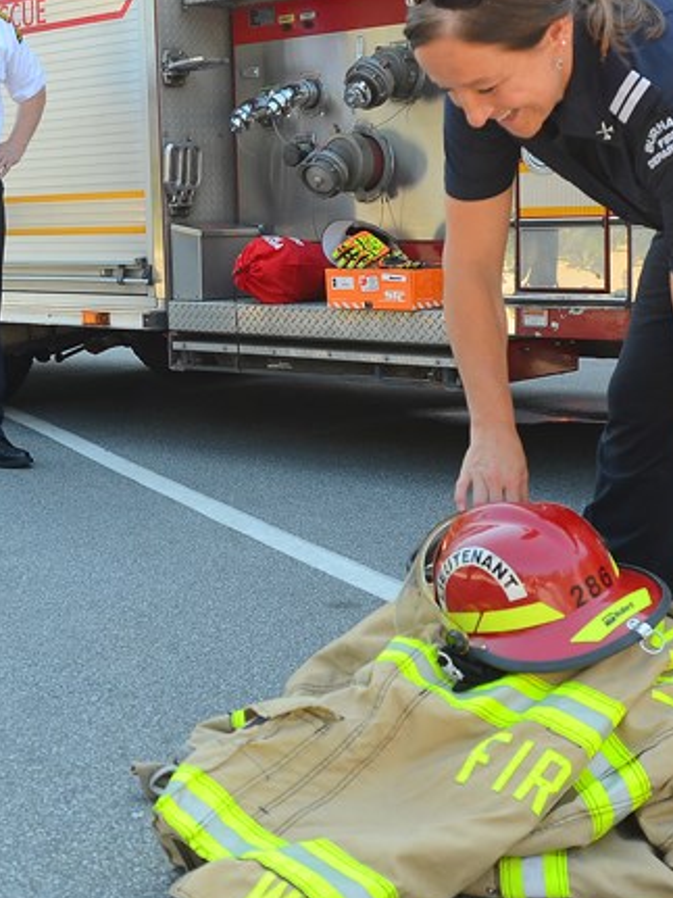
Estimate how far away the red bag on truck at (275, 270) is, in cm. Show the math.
Edge pixels: (232, 270), (326, 270)
True span ≈ 35.4 cm
Apparent span = 326 − 232 = 94 px
Focal length ≈ 1640 px
Depth = focal length × true span ÷ apparent span = 1640 × 35.4 ÷ 94 = 617.6 cm
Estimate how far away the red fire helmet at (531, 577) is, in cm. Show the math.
Edge pixels: (429, 588), (665, 588)
True span ≈ 37.4 cm
Apparent span = 665 − 429 = 236 px
Depth = focal length × true span ÷ apparent span = 1640 × 37.4 ÷ 236 = 259.9 cm
